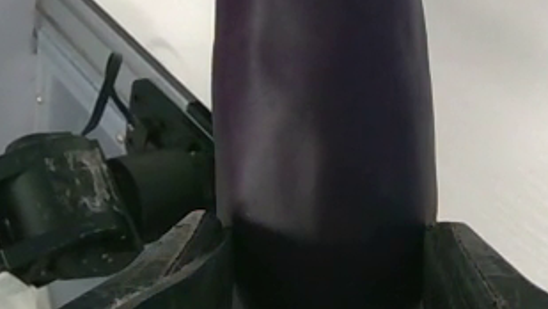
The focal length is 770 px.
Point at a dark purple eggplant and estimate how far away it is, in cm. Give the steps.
Position in the image: (318, 57)
Edges: (214, 93), (430, 83)
Apparent size = √((430 − 214)² + (93 − 83)²) = 216 px
Physical size ≈ 4.1 cm
Depth = focal length × physical size ÷ apparent size = 770 × 4.1 ÷ 216 = 14.6 cm
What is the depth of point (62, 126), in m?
0.725
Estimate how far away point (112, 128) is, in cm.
64.2
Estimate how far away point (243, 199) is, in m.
0.143
